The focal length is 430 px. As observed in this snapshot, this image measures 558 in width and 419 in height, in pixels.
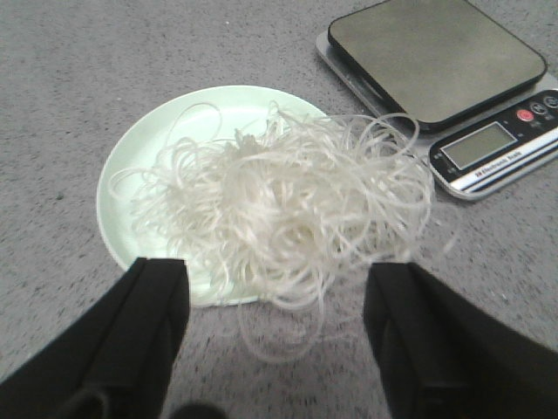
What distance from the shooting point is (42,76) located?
0.397 m

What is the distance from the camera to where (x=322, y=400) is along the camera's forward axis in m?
0.239

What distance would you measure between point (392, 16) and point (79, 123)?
285 mm

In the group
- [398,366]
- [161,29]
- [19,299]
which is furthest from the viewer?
[161,29]

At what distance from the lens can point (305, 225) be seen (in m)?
0.253

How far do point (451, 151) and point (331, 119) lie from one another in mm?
90

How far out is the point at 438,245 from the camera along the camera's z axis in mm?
292

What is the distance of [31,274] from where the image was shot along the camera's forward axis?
285 mm

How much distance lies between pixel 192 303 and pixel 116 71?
252mm

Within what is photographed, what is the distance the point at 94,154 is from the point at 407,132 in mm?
245

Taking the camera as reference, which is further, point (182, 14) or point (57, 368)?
point (182, 14)

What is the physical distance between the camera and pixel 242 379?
0.246 m

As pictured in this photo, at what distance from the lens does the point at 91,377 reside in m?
0.070

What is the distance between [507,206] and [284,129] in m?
0.173

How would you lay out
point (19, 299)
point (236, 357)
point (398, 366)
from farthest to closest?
point (19, 299)
point (236, 357)
point (398, 366)

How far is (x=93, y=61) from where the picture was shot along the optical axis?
1.338 feet

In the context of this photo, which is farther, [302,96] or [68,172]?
[302,96]

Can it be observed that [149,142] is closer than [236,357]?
No

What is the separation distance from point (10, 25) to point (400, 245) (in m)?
0.443

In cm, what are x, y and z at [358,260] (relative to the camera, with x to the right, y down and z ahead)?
(5.3, 4.7, 28.5)

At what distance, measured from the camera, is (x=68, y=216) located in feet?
1.019

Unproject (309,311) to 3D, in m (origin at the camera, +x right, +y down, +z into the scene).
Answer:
(0.019, 0.076, 0.268)

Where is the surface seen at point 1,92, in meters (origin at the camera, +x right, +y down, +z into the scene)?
(-0.249, -0.087, 0.386)
